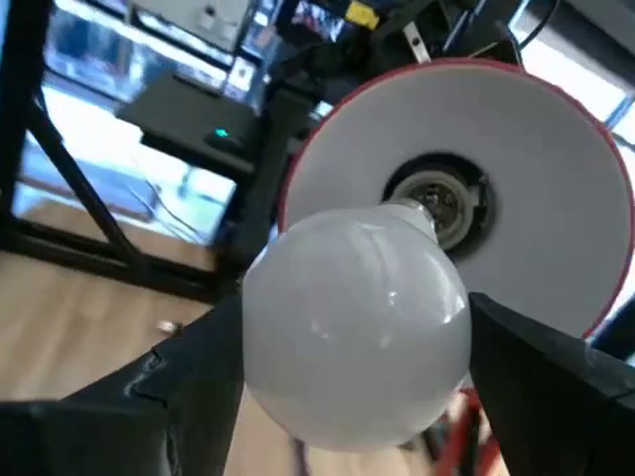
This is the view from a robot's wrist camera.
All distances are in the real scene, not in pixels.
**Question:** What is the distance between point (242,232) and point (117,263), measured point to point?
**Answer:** About 22.3 cm.

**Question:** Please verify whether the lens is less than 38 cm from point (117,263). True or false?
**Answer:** False.

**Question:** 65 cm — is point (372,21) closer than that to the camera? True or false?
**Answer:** True.

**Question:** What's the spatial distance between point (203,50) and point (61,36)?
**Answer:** About 93.5 cm.

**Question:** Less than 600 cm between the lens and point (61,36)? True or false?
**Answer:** True.

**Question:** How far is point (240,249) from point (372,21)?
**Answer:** About 41.1 cm.

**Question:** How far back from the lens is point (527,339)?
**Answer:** About 7.7 cm.

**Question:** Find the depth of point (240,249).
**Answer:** About 71.2 cm.

